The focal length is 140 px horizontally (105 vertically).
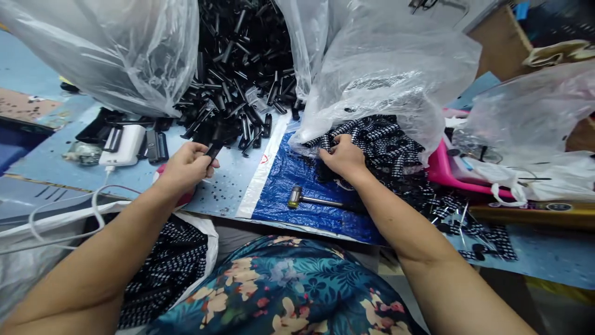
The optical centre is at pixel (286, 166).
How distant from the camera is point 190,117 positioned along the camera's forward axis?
364mm

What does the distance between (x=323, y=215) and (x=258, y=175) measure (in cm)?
19.9

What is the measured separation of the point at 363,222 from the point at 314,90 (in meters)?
0.467

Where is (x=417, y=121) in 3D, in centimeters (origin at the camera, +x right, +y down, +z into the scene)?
(19.5, -9.0, 21.6)

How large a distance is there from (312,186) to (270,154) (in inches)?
6.11

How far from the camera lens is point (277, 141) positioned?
40.9 centimetres

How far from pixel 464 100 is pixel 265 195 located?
91.3 centimetres

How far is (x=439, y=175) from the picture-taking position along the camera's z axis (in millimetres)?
353

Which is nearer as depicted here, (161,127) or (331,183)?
(331,183)

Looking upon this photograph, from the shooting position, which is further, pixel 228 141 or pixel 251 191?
pixel 228 141

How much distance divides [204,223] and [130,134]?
14.92 inches

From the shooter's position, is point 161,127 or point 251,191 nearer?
point 251,191

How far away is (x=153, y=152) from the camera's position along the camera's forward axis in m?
0.370

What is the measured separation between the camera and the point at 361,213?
0.346 m

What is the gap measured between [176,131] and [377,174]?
594 millimetres

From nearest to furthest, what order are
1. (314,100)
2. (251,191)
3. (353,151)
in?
(353,151), (251,191), (314,100)

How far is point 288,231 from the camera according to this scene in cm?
39.7

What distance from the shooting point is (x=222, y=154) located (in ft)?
1.304

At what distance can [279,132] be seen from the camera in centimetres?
42.4

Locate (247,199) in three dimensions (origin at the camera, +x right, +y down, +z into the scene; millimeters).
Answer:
(-94, 101, 340)

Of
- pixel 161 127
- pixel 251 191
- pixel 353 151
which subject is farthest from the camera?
pixel 161 127

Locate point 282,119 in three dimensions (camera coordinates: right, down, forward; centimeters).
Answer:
(-1.4, -19.6, 45.1)

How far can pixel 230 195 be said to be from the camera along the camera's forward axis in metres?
0.351
